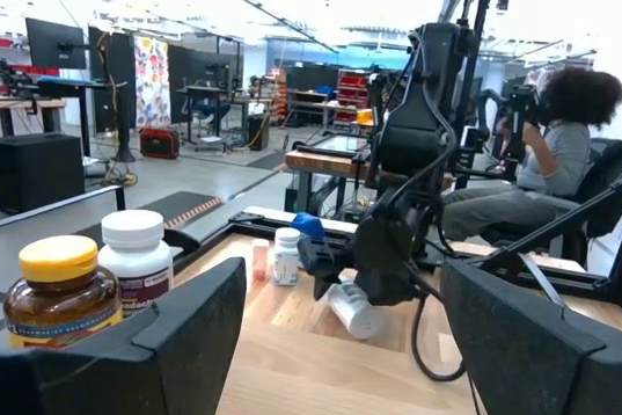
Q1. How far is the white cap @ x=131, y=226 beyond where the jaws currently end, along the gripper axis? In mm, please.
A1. Looks like 203 millimeters.

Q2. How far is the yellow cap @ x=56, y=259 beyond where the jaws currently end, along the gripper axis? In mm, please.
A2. Looks like 126 millimeters.

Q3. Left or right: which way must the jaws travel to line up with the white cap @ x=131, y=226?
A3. Hmm, left.

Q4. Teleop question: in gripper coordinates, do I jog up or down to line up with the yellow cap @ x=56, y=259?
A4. The gripper should go down.

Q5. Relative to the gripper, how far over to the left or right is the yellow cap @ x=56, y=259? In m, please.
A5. Approximately 0.186 meters to the left.

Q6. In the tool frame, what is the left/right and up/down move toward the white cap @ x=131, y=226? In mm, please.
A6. Move the gripper 172 millimeters to the left and 67 millimeters down.

